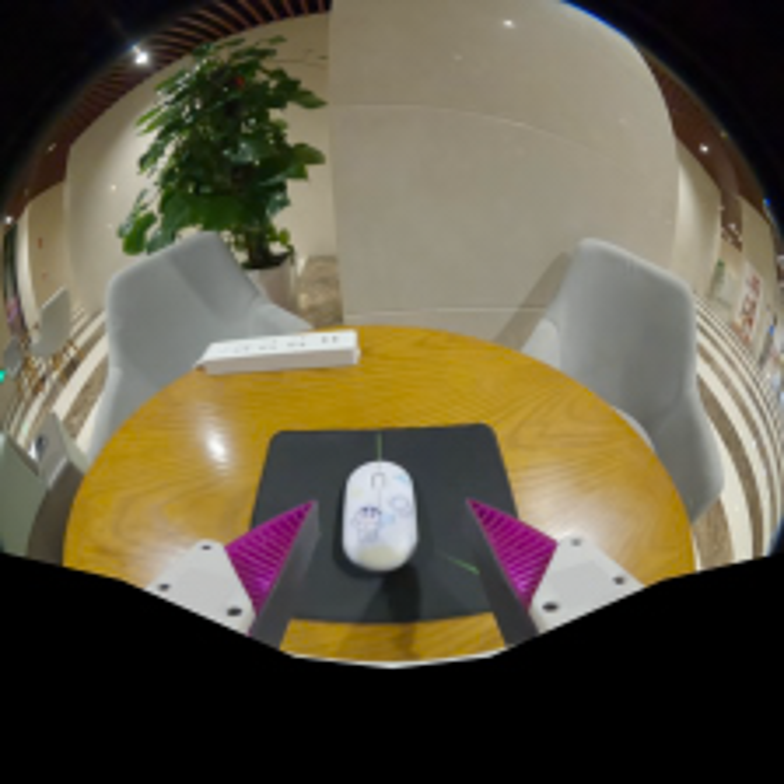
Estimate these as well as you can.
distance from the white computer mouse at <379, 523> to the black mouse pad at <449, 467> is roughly four inches
